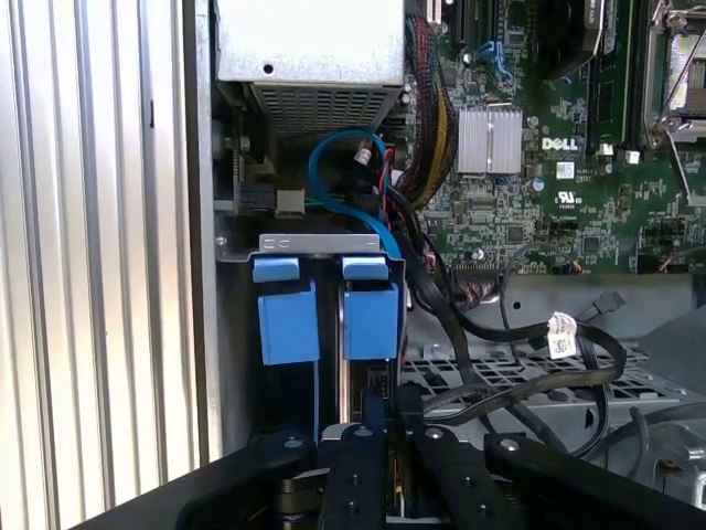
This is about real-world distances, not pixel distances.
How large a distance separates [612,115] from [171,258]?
1.023 ft

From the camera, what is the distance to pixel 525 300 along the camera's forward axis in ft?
1.06

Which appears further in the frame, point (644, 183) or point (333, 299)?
point (644, 183)

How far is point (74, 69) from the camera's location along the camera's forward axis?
288 mm

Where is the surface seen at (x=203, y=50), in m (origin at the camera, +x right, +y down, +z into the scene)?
(-0.047, -0.069, 0.136)

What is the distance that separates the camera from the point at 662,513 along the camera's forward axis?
0.08 meters

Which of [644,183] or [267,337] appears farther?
[644,183]

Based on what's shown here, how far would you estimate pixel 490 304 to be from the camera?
32.3 cm

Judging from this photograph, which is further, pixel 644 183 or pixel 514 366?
pixel 644 183

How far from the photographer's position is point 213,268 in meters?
0.15

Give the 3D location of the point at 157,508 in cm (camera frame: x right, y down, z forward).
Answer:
(-3.8, 4.6, 8.3)

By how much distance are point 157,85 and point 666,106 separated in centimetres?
34.8

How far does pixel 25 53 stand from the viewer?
283mm

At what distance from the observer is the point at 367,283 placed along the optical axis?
0.16 m

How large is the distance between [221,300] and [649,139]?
12.39 inches

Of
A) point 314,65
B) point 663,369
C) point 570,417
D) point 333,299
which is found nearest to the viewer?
point 314,65

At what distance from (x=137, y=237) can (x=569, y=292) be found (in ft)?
1.03

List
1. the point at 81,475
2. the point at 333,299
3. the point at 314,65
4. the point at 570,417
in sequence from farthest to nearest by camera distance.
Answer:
the point at 81,475
the point at 570,417
the point at 333,299
the point at 314,65

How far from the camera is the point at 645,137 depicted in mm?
305

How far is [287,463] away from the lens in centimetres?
10.2

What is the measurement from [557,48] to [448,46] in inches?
2.70

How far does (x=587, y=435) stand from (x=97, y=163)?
0.35 metres

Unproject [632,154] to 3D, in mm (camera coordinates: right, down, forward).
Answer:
(186, -77, 287)
